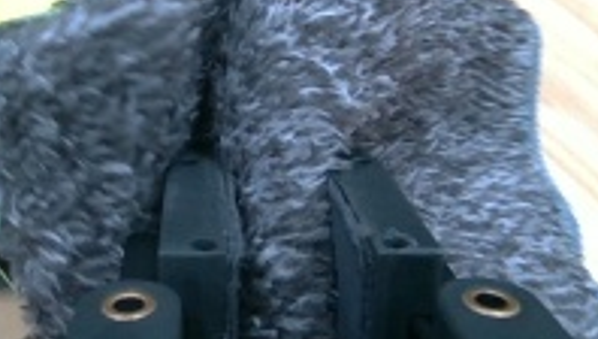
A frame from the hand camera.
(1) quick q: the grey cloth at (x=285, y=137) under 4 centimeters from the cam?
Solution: No
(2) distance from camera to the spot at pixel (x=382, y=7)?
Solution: It's 10.3 centimeters away.
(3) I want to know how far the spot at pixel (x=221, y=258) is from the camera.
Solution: The camera is 7.3 centimeters from the spot at pixel (x=221, y=258).
